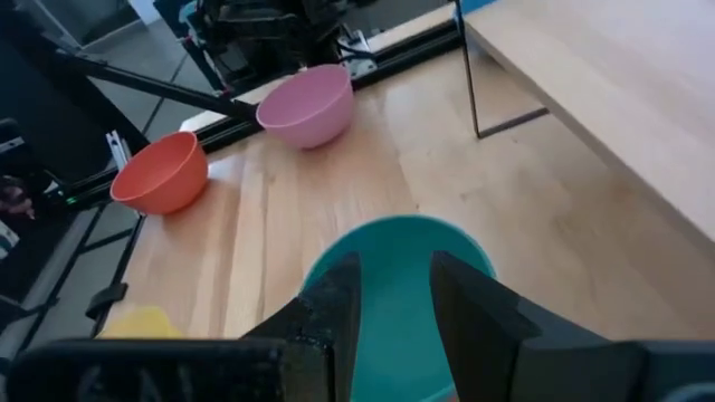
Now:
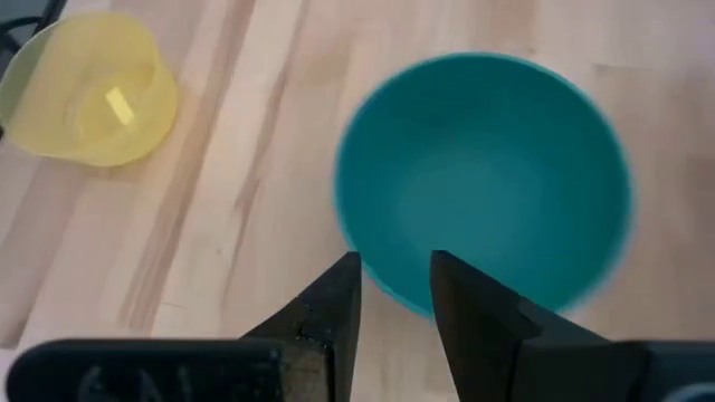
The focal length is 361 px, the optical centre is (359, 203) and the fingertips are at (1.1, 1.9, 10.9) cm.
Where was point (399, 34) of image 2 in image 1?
[329, 236]
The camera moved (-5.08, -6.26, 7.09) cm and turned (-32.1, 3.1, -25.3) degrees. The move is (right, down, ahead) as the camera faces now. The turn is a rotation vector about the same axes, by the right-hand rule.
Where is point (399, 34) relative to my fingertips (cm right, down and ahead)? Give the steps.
Match in image 1: (329, 236)
Lens distortion: small
Corrected for the turn = (329, 236) rotated by (32.1, -3.1, 25.3) degrees = (341, 3)
Shift in x = 341 - 399 = -58 px
Pixels from centre = 341 - 359 = -18 px
Depth = (focal length · move right - pixels from centre · move ahead) / shift = (361 · (-5.08) - (-18) · 7.09) / (-58) = (-1833.88 - (-127.62)) / (-58) = -1706.26 / (-58) = 29.4 cm
Right of the camera ≈ 3.3 cm
Down from the camera ≈ -13.9 cm
Offset = (right, down, depth) - fingertips = (3.3, -13.9, 29.4) - (1.1, 1.9, 10.9) = (2.2, -15.8, 18.5) cm
If I closed now, would that point be between the fingertips? no
